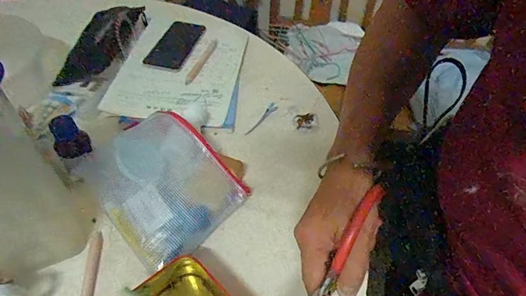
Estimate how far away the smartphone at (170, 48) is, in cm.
74.8
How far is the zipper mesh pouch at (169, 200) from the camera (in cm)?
48.2
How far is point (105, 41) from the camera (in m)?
0.688
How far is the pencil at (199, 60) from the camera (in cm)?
70.2
